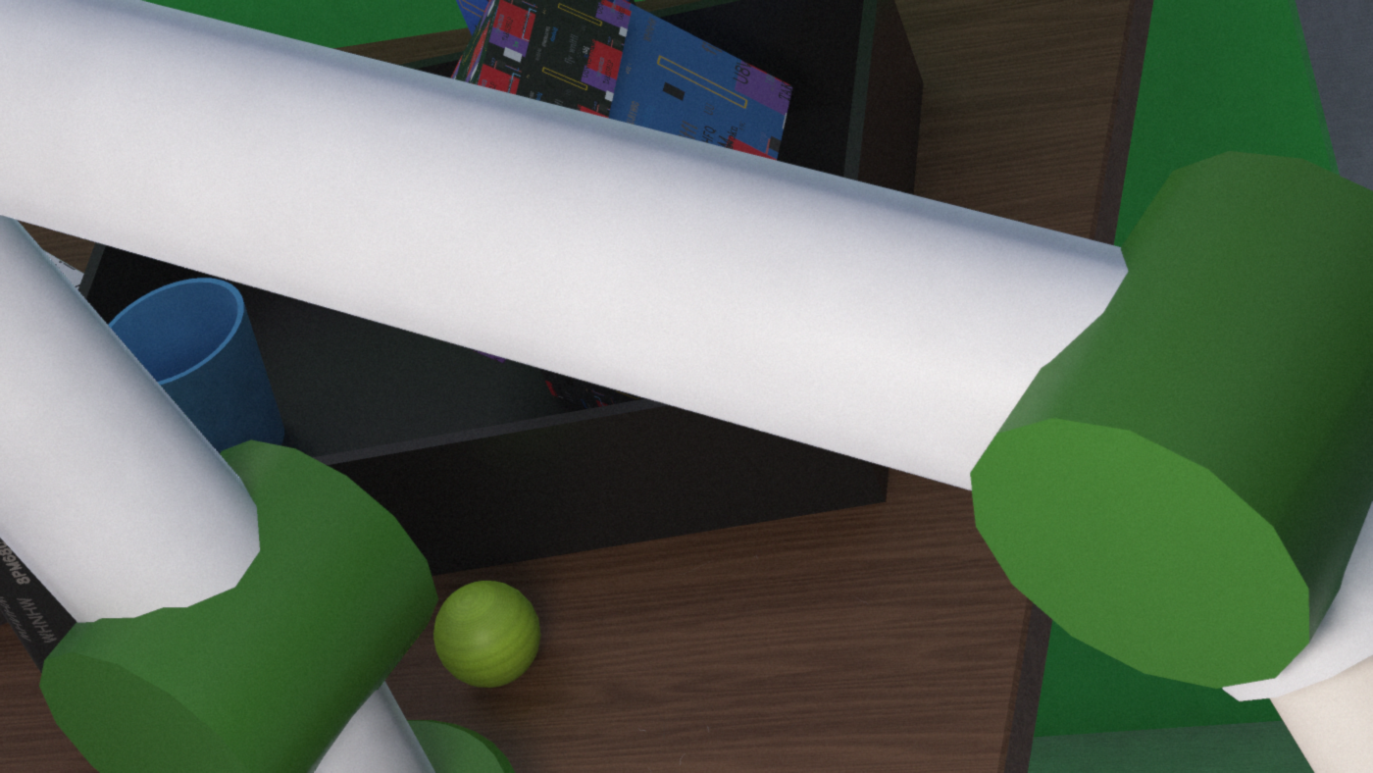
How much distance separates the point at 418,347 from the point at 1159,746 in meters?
1.00

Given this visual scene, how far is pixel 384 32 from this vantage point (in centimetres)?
215.5

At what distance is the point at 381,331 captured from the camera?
1648mm

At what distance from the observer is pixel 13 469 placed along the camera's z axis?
118.6cm

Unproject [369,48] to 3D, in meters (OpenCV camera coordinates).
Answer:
(-0.177, -0.188, 1.856)

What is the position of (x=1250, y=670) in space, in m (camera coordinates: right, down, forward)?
(0.157, 0.079, 0.931)

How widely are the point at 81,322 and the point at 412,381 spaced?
42.0 centimetres

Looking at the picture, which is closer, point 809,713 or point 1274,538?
point 1274,538

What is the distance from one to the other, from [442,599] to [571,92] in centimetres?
23.7

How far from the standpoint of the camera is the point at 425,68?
1.68 m

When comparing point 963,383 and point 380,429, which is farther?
point 380,429

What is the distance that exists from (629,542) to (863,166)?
7.93 inches

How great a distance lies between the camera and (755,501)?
1448 millimetres

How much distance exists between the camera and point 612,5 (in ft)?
5.17

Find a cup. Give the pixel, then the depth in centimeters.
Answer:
(219,351), 154.4 centimeters

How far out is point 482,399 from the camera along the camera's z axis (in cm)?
158.1

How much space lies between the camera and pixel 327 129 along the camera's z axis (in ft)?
3.33
